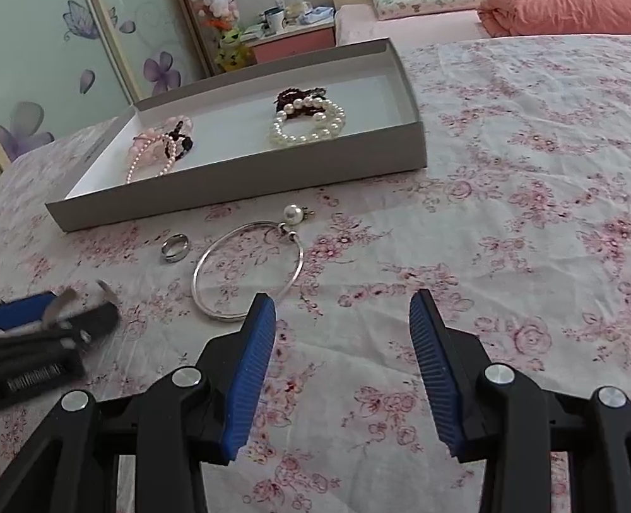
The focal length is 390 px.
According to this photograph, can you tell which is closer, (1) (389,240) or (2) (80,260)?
(1) (389,240)

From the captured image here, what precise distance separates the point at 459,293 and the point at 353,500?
104mm

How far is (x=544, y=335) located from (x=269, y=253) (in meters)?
0.155

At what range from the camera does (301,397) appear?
0.162 meters

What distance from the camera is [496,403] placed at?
70 millimetres

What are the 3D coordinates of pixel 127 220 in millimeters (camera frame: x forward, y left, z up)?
(298, 157, 26)

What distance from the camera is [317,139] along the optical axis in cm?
29.2

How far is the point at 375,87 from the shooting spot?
0.350 meters

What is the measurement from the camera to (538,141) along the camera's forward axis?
0.236 meters

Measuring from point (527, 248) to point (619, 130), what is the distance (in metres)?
0.155

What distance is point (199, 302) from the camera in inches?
8.35

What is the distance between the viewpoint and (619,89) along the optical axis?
0.824 feet

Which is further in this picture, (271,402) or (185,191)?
(185,191)

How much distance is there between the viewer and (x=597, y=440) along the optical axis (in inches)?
2.16

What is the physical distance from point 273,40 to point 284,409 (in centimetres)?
202.4

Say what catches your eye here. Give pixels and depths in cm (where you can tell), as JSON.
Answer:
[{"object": "grey tray", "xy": [243, 178], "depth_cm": 25.7}, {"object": "pearl charm", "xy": [293, 214], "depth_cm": 24.0}, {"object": "silver ring", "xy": [174, 247]}]

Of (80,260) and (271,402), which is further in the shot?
(80,260)

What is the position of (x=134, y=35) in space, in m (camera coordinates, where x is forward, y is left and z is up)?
(1.492, 0.890, 1.010)
